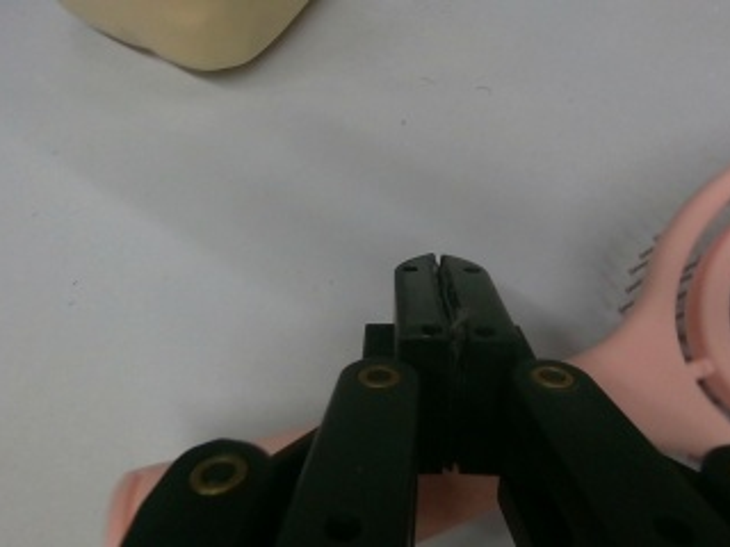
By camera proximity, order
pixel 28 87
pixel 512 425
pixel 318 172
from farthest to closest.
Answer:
1. pixel 28 87
2. pixel 318 172
3. pixel 512 425

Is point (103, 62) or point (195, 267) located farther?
point (103, 62)

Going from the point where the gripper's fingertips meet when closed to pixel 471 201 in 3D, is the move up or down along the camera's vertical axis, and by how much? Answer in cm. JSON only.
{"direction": "up", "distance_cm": 2.7}

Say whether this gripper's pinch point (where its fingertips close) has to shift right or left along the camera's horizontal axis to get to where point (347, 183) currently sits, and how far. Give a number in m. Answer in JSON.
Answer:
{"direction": "left", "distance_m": 0.019}

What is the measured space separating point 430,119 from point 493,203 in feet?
0.113

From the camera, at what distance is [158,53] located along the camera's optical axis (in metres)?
0.158

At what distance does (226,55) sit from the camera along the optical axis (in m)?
0.150

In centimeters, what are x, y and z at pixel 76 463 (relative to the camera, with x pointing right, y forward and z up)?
(-6.8, 12.0, -4.5)

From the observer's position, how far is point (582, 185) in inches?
5.46

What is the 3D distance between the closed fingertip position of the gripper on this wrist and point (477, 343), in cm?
3.7

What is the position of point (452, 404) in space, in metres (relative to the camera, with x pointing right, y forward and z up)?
(0.014, 0.077, -0.020)

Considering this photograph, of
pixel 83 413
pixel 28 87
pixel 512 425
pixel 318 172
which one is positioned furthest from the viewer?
pixel 28 87

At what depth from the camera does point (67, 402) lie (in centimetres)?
12.6

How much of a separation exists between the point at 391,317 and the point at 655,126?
0.100 m

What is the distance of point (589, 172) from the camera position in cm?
14.0

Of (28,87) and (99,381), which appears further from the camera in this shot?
(28,87)

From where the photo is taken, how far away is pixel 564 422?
0.062 metres

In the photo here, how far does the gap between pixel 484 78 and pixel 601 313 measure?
82mm

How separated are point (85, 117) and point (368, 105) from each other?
9.0 cm

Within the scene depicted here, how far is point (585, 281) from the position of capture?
128 mm

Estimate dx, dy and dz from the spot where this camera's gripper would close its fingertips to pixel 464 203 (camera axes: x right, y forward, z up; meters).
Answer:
(0.014, 0.027, 0.026)

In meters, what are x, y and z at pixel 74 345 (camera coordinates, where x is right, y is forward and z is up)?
(-0.075, 0.131, -0.019)

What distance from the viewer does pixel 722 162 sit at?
13.8 centimetres

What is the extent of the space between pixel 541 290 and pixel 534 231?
17 millimetres

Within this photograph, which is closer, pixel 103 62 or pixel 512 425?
pixel 512 425

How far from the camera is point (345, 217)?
140 mm

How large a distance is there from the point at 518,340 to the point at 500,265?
0.056 meters
